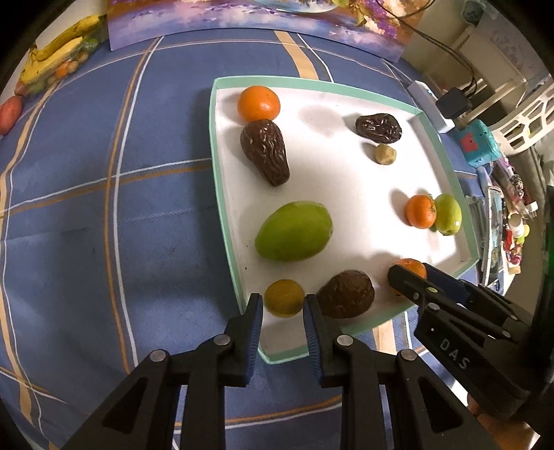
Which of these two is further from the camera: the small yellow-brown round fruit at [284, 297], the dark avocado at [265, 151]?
the dark avocado
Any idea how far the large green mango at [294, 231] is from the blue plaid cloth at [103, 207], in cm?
15.4 centimeters
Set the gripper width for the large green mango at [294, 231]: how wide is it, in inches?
1.9 inches
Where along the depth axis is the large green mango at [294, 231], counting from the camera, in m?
0.126 meters
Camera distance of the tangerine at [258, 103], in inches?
5.7 inches
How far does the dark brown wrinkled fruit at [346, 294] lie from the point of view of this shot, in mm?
134 millimeters
